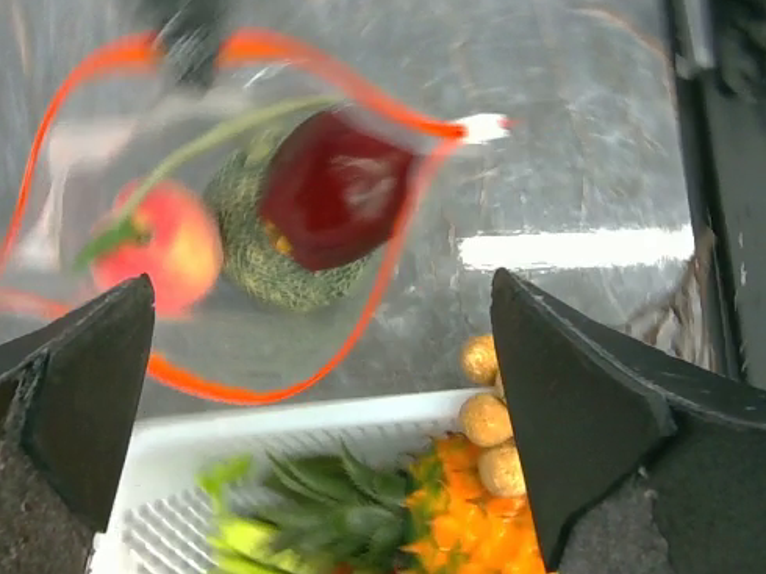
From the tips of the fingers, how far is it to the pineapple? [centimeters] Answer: 22.9 cm
